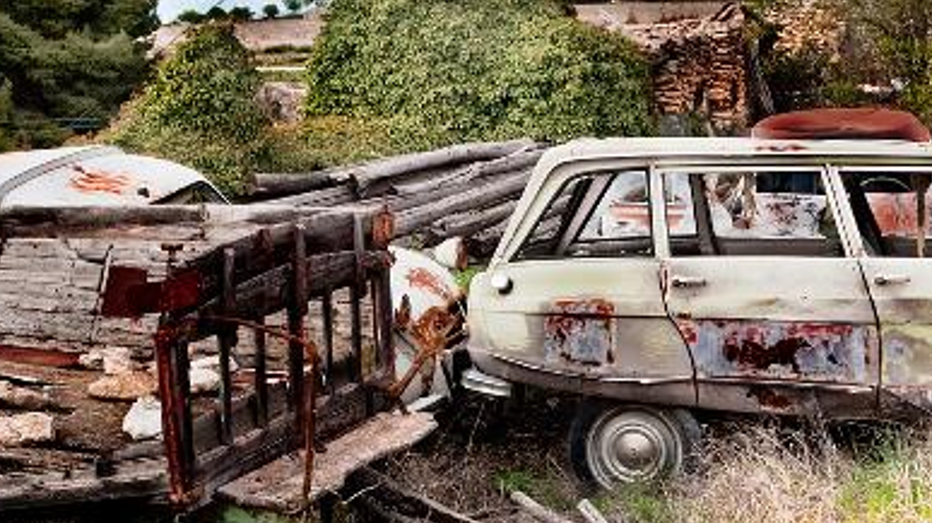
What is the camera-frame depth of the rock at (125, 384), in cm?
644.9
